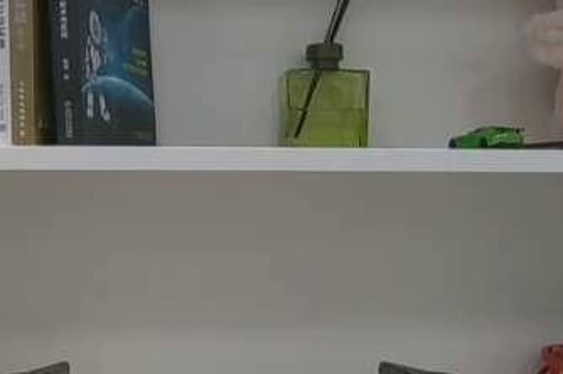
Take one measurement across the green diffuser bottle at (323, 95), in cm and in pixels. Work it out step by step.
Real size ≈ 9.3 cm
Opposite edges: (282, 95), (368, 95)
Size in pixels = 368 - 282 = 86 px
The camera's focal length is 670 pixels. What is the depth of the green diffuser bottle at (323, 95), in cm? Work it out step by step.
Depth = focal length · real size / size in pixels = 670 · 9.3 / 86 = 72.5 cm
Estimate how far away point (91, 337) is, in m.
0.760
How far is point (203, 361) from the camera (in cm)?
77.3
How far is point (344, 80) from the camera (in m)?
0.716
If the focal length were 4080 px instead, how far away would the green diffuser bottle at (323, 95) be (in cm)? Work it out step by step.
Depth = focal length · real size / size in pixels = 4080 · 9.3 / 86 = 441.2 cm
